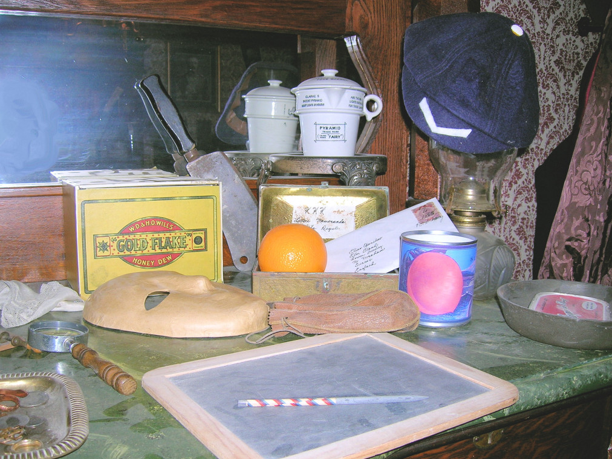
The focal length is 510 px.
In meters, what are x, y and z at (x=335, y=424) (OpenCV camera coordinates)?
(0.03, 0.17, 0.44)

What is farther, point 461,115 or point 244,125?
point 244,125

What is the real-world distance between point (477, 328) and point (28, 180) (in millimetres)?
784

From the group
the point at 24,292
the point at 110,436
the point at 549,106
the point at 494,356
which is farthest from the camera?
the point at 549,106

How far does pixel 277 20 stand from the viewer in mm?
1033

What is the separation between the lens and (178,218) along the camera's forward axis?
83cm

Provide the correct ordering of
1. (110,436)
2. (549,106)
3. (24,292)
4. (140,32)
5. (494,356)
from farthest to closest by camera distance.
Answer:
(549,106)
(140,32)
(24,292)
(494,356)
(110,436)

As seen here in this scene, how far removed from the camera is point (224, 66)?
102 cm

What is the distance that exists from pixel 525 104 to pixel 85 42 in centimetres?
78

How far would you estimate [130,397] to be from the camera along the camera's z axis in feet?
1.66

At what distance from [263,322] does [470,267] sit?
297mm

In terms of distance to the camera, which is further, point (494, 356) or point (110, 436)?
point (494, 356)

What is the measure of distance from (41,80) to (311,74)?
524 mm

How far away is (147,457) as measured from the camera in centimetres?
41

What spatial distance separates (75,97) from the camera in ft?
3.01

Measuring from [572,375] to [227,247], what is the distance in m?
0.66

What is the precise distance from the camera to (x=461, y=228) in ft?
2.81

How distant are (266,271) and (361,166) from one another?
0.31 meters

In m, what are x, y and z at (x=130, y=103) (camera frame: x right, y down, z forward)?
(-0.33, -0.24, 0.96)

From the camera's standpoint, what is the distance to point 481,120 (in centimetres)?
84

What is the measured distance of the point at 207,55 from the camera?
3.29ft

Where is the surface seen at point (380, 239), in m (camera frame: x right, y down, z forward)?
(0.13, 0.02, 0.87)
